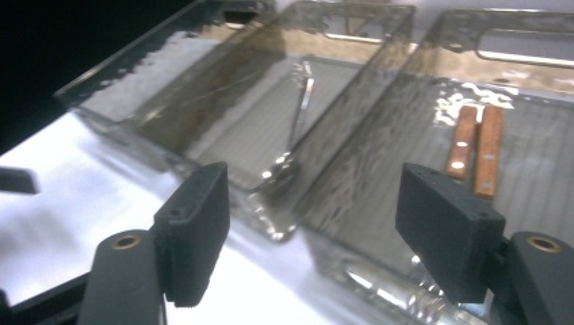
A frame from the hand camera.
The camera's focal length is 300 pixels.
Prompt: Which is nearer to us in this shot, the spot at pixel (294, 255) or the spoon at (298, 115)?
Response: The spot at pixel (294, 255), I think.

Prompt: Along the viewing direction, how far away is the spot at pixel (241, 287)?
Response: That's 22.4 centimeters.

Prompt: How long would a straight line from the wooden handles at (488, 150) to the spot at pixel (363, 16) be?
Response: Around 19.9 centimeters, point to point.

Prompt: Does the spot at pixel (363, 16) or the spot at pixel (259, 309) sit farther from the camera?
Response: The spot at pixel (363, 16) is farther.

